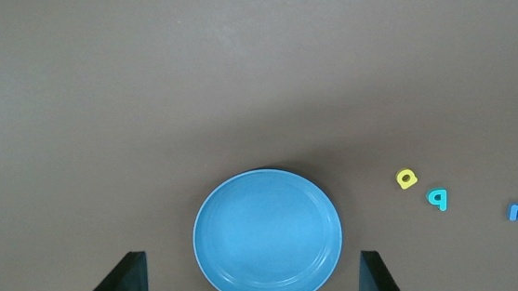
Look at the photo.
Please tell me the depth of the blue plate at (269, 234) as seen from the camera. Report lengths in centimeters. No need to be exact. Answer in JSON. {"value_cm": 50}
